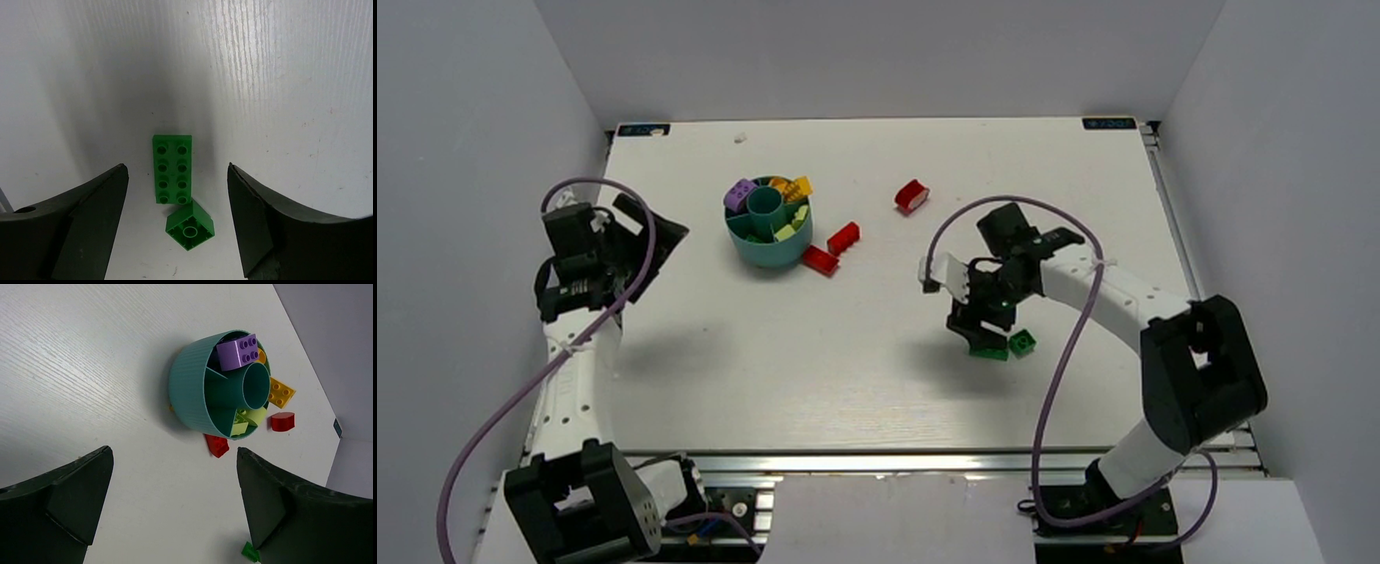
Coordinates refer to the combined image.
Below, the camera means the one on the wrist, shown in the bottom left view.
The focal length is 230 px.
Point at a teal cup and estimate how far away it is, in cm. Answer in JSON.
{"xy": [191, 382], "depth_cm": 28.6}
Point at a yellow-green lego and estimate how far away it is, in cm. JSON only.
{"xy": [245, 421], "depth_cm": 33.6}
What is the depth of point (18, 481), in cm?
24.8
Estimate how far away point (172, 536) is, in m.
0.396
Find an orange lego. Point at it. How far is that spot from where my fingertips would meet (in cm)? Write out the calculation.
Where the fingertips would meet: at (173, 451), depth ≈ 14.9 cm
Orange lego: at (281, 393), depth ≈ 33.2 cm
Forward = object depth - fingertip depth = 33.2 - 14.9 = 18.3 cm
Right of the fingertips ≈ 15.1 cm
Down from the fingertips ≈ -6.5 cm
Total distance = √(forward² + right² + down²) = √(18.3² + 15.1² + (-6.5)²) = 24.6 cm
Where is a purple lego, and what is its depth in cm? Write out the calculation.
Location: (237, 352)
Opposite edges: (234, 340), (243, 366)
Apparent span = √((243 - 234)² + (366 - 340)²) = 28 px
Real span ≈ 3.1 cm
Distance = focal length · real span / apparent span = 230 · 3.1 / 28 = 25.5 cm
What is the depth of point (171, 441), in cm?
37.2
